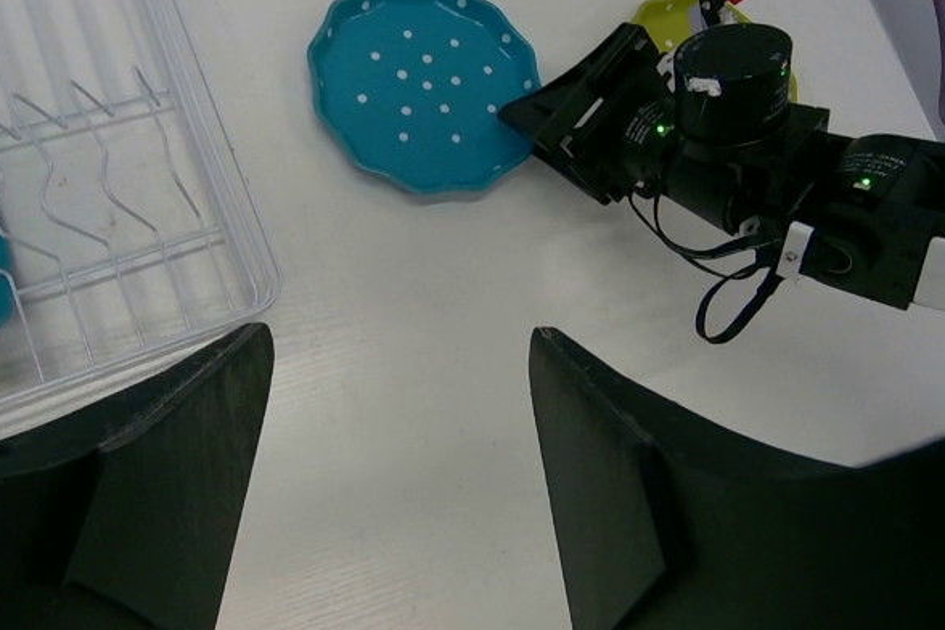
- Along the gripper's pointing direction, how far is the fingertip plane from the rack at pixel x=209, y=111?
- 307 millimetres
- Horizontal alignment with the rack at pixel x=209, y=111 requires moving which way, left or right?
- left
